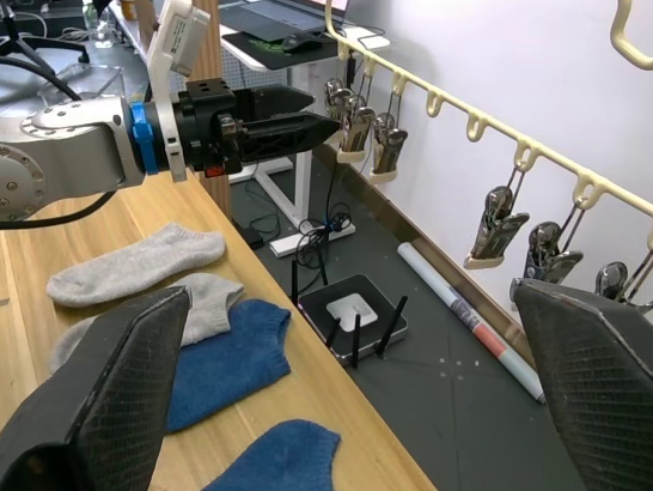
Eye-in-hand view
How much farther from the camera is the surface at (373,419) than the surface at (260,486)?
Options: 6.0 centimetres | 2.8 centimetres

6.0 centimetres

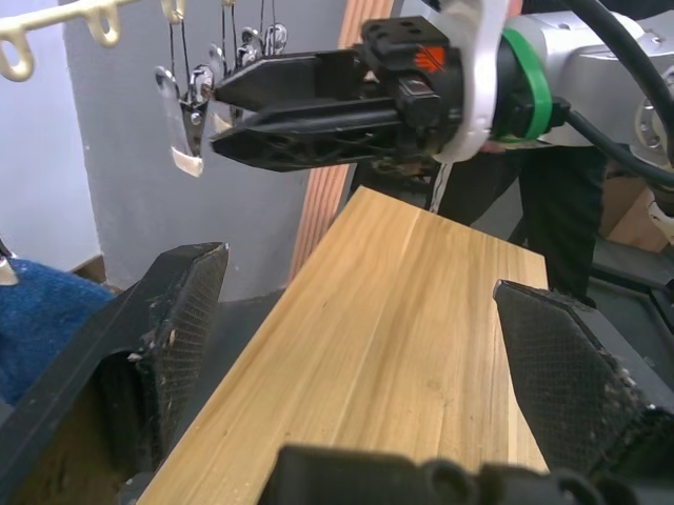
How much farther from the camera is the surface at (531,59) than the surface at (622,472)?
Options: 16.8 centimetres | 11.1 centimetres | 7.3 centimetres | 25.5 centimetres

11.1 centimetres

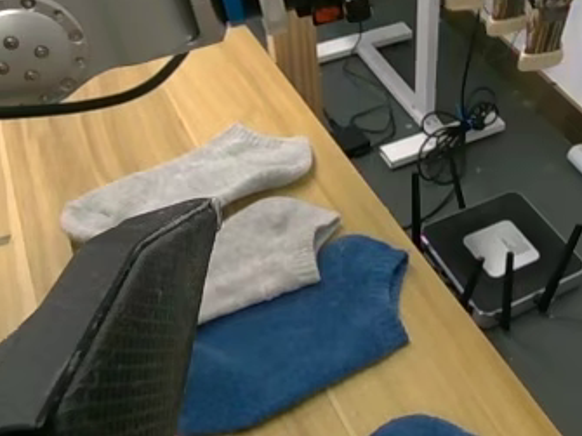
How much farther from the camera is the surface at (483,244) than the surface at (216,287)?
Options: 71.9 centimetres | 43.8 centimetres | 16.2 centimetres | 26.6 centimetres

71.9 centimetres

